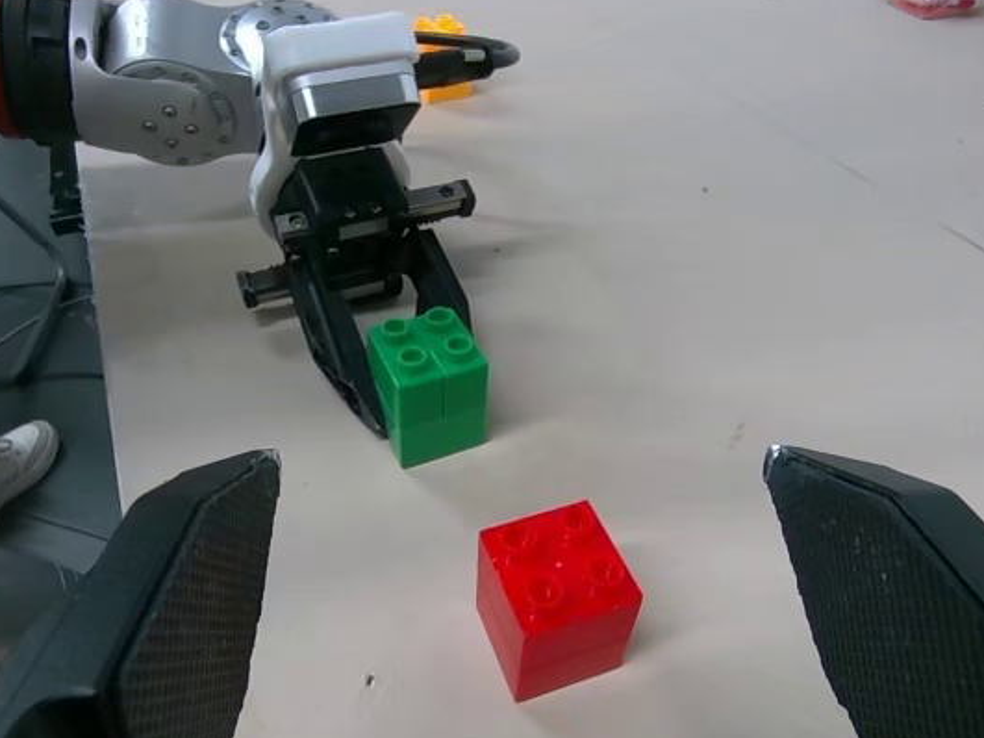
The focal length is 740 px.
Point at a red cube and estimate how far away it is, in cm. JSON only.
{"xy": [560, 598], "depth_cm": 16.5}
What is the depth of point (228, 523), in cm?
8.1
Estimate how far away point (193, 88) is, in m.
0.28
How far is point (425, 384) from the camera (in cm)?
22.4
